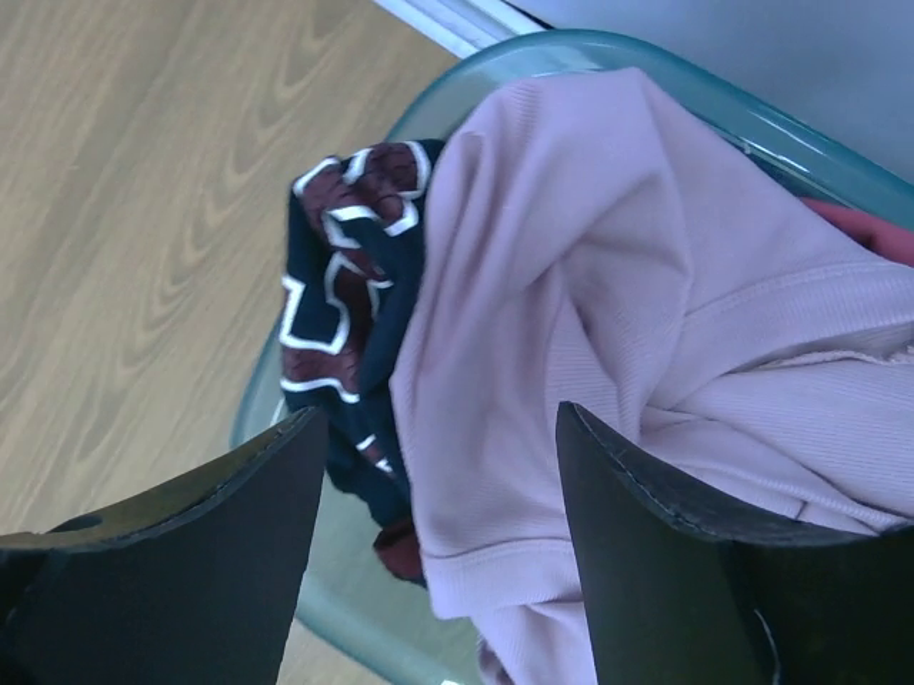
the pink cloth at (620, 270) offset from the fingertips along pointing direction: 6.7 cm
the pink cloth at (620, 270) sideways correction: right 6.2 cm
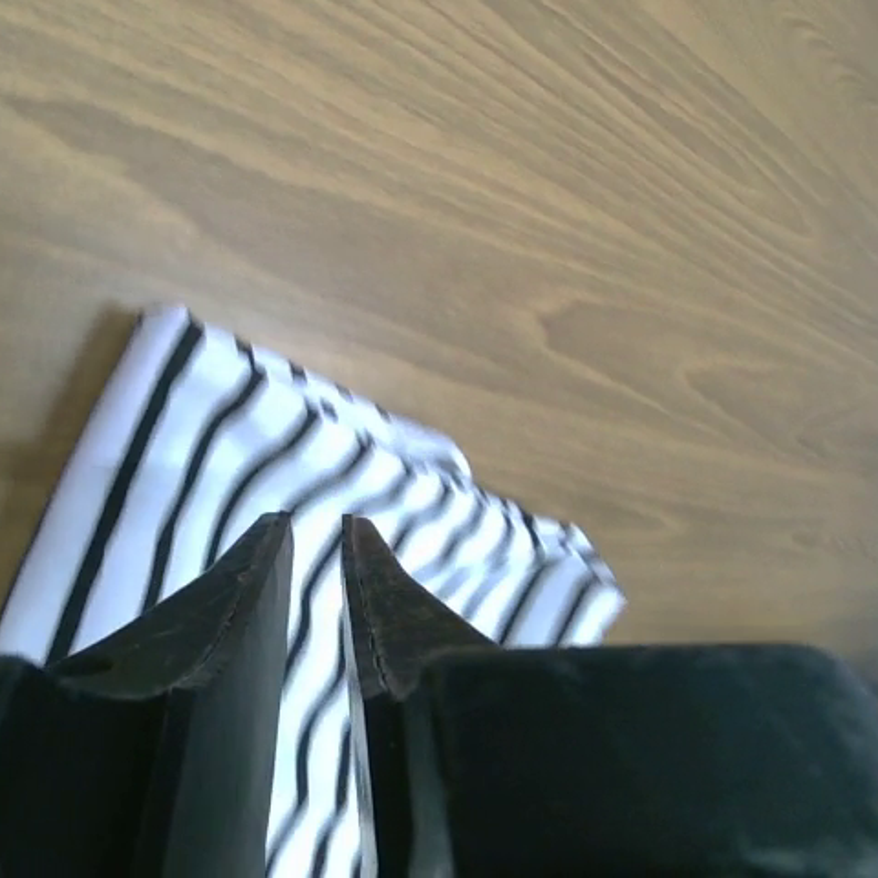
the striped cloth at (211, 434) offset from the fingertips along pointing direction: 4.1 cm
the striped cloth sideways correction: left 2.9 cm
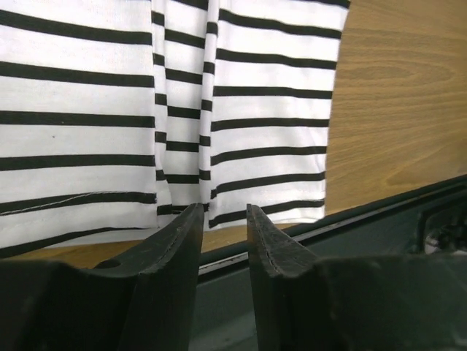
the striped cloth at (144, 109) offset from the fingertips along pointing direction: 3.8 cm
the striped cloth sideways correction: left 4.1 cm
